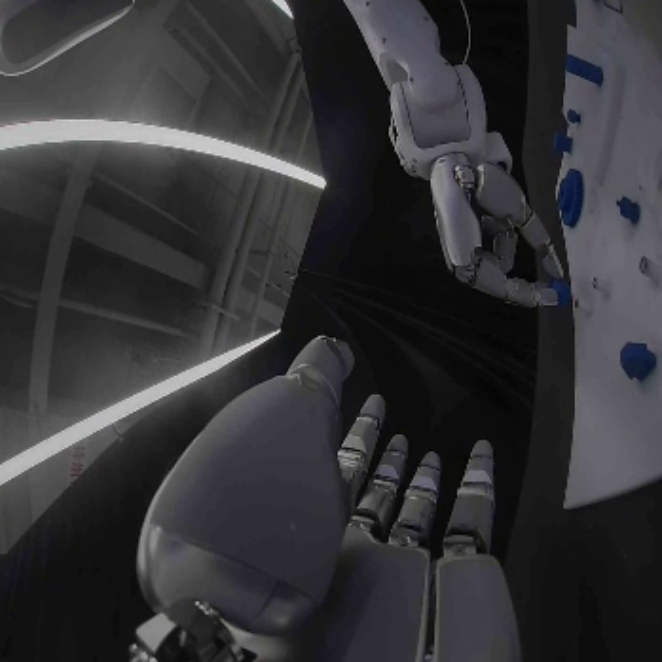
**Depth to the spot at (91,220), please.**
129 centimetres.

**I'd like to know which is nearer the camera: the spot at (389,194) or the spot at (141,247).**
The spot at (389,194).

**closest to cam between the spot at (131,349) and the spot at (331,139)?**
The spot at (331,139).

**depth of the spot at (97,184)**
138 centimetres.

